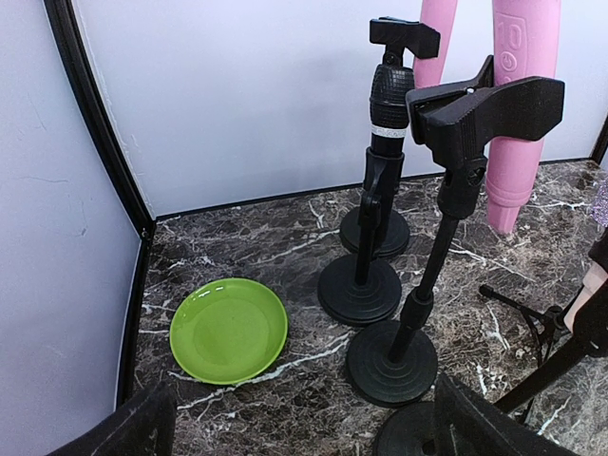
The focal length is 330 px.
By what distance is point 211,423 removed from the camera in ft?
1.021

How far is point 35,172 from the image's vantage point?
291mm

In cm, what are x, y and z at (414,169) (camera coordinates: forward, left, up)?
(61.2, -23.6, 11.9)

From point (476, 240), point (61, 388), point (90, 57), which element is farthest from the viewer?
point (476, 240)

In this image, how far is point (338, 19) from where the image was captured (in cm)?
40.5

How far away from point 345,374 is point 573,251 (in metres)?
0.460

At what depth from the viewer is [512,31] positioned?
0.103 m

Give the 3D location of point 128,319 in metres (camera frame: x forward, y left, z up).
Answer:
(0.446, 0.258, -0.139)

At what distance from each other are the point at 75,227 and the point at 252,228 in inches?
10.87

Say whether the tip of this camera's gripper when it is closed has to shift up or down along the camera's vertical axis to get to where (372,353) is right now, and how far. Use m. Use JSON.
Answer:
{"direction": "down", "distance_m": 0.086}

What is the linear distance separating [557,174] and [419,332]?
1.886 ft

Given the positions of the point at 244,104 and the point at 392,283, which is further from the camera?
the point at 244,104

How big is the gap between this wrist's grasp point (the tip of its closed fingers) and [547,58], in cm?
17.0

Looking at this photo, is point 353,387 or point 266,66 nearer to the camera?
point 353,387

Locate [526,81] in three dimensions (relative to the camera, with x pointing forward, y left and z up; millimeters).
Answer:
(109, -102, 65)

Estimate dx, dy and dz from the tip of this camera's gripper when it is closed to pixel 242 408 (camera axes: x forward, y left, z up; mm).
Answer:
(232, 62, -147)

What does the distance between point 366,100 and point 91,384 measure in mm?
578

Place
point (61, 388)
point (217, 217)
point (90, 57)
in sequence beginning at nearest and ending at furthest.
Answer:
point (61, 388)
point (90, 57)
point (217, 217)

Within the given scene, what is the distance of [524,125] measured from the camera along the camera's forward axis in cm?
12.6

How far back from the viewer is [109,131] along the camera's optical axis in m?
0.449

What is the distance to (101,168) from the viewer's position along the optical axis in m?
0.463

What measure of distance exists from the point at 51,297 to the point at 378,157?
1.283 feet

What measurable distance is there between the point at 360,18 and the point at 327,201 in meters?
0.309

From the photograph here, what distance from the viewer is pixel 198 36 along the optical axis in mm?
397

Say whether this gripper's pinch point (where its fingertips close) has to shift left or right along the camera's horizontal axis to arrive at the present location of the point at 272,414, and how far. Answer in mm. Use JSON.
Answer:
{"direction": "left", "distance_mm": 28}

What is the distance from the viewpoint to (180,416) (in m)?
0.317

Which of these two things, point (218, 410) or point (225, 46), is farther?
point (225, 46)
